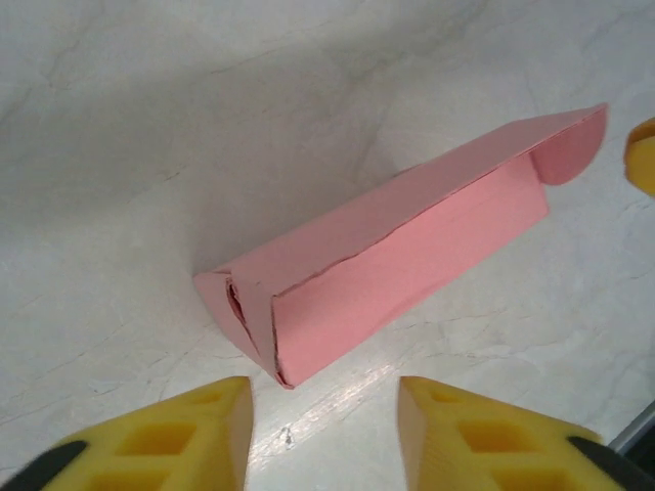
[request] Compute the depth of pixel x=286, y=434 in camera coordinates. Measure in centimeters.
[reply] about 23.9 centimeters
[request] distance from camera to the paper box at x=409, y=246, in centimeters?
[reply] about 15.4 centimeters
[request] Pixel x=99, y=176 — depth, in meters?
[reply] about 0.207 meters
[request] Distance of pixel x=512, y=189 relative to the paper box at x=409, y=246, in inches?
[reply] about 2.4 inches
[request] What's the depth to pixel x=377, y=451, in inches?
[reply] about 10.3 inches
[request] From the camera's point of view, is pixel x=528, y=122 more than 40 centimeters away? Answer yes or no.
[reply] no
